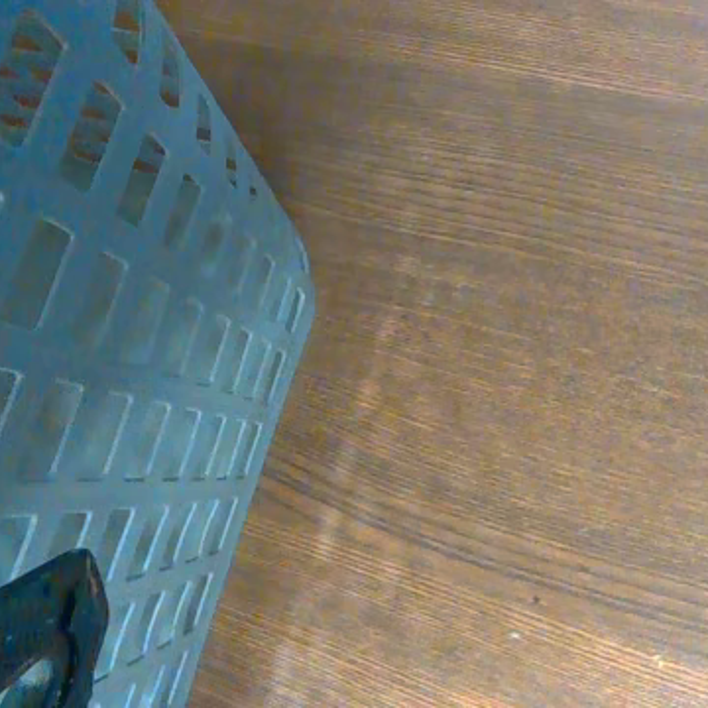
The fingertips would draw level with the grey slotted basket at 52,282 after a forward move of 3.1 inches.
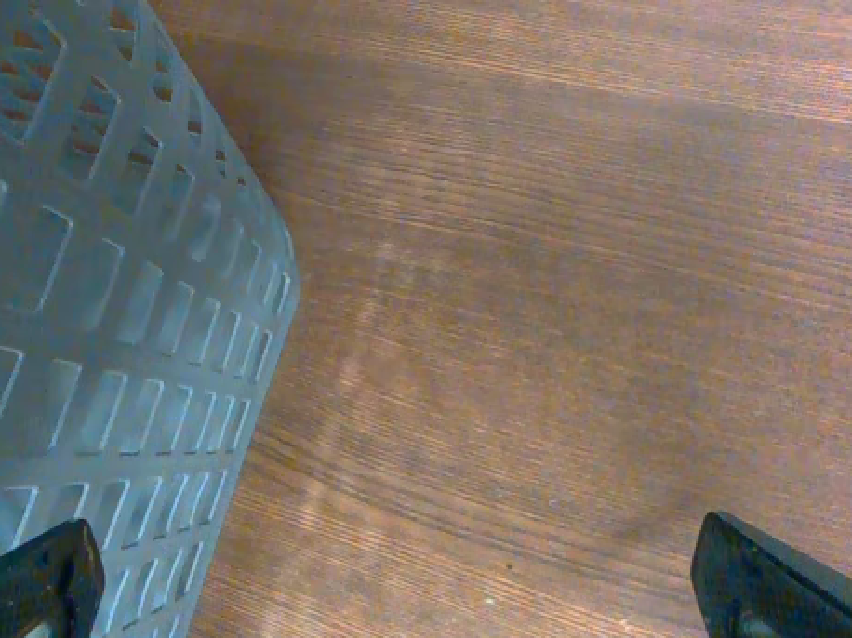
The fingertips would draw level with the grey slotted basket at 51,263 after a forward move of 3.1 inches.
